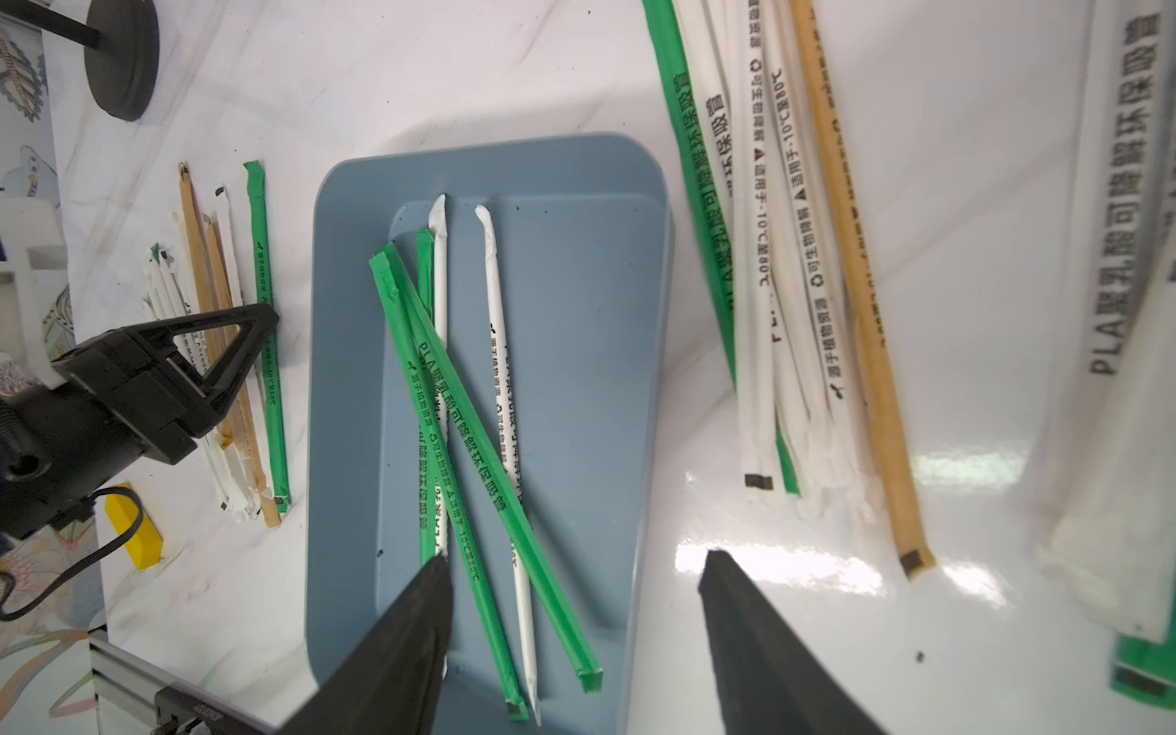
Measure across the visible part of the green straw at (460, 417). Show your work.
True size ≈ 22.6 cm
Opposite edges: (378, 254), (598, 690)
Size in pixels = √((598 − 378)² + (690 − 254)²) = 488 px
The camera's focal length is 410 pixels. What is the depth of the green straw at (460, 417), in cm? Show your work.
Distance from the camera = focal length × true size / size in pixels = 410 × 22.6 / 488 = 19.0 cm
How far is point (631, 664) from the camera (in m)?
0.184
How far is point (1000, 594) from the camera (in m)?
0.131
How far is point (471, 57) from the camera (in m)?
0.216
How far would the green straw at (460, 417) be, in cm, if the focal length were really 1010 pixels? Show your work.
Distance from the camera = focal length × true size / size in pixels = 1010 × 22.6 / 488 = 46.8 cm
